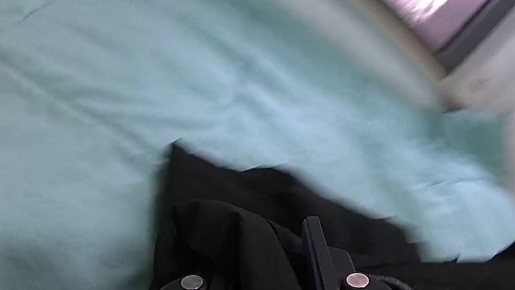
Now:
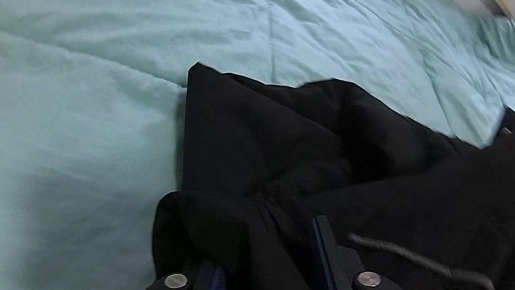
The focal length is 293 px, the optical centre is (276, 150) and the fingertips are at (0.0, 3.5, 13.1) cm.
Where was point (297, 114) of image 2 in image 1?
[247, 189]
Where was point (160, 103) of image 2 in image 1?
[142, 167]
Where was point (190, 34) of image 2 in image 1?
[171, 119]
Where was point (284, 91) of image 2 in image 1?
[232, 174]
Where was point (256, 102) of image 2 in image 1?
[215, 176]
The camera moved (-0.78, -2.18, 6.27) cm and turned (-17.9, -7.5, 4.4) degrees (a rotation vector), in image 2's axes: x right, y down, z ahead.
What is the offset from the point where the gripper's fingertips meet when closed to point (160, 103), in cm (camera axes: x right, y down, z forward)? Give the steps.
Match in image 1: (142, 167)
Lens distortion: too large to triangulate
Depth ≈ 18.2 cm
Right of the camera ≈ -7.7 cm
Down from the camera ≈ -3.2 cm
Offset = (right, down, depth) - fingertips = (-7.7, -3.2, 18.2) - (0.0, 3.5, 13.1) = (-7.7, -6.7, 5.1) cm
Between the fingers? no
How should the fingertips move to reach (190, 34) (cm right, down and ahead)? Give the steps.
Match in image 1: (171, 119)
Lens distortion: too large to triangulate
Depth ≈ 22.0 cm
Right of the camera ≈ -7.0 cm
Down from the camera ≈ -9.5 cm
Offset = (right, down, depth) - fingertips = (-7.0, -9.5, 22.0) - (0.0, 3.5, 13.1) = (-7.0, -13.0, 8.9) cm
Between the fingers? no
